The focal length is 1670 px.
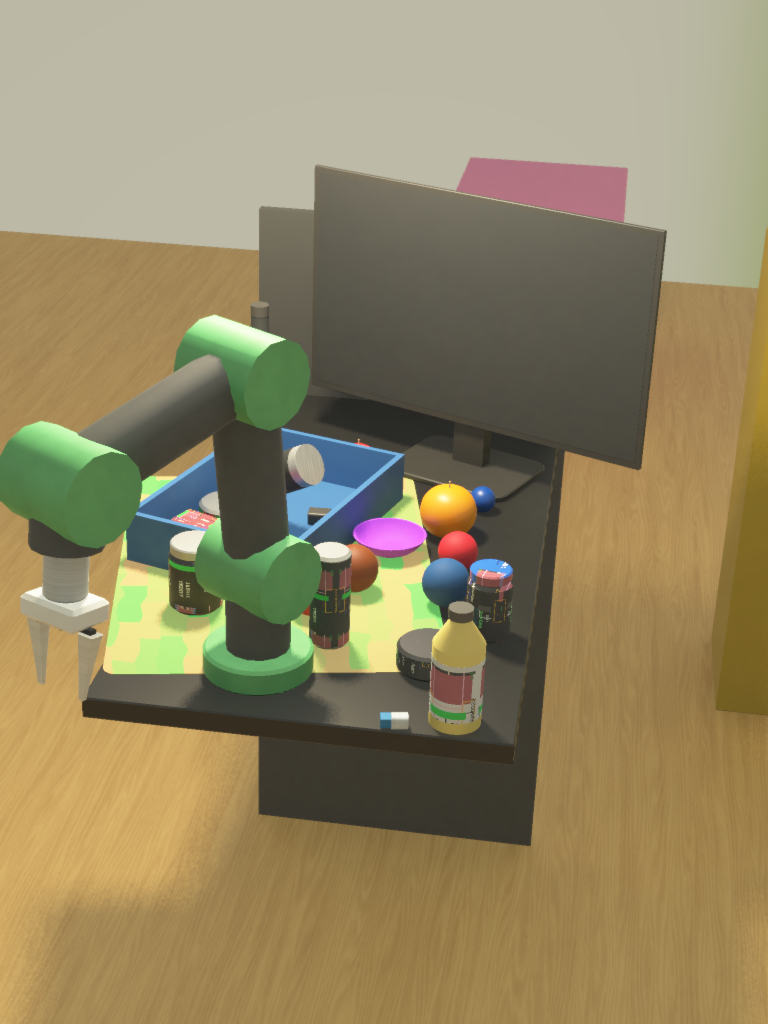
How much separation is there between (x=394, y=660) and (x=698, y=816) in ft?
4.898

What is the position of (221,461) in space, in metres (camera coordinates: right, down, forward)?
(-0.191, -0.059, 1.959)

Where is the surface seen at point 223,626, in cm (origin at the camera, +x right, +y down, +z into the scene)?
(-20.6, 14.7, 214.9)

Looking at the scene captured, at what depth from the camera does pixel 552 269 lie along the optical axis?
2487mm

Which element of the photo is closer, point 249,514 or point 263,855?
point 249,514

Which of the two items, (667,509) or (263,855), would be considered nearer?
(263,855)

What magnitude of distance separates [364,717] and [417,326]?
32.69 inches

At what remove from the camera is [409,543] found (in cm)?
244.7

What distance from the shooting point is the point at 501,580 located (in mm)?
2161

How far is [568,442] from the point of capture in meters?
2.578

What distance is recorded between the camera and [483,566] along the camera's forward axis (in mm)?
2185

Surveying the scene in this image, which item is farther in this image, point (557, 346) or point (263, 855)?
point (263, 855)

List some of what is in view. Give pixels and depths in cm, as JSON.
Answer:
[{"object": "ball", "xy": [483, 498], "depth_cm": 254.1}, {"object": "monitor", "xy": [485, 322], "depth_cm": 258.2}]

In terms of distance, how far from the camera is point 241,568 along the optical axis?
2009 mm

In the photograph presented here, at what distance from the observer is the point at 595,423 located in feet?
8.334

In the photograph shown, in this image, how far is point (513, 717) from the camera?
2.041 m

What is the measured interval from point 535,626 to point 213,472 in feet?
2.724

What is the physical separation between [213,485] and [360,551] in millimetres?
365
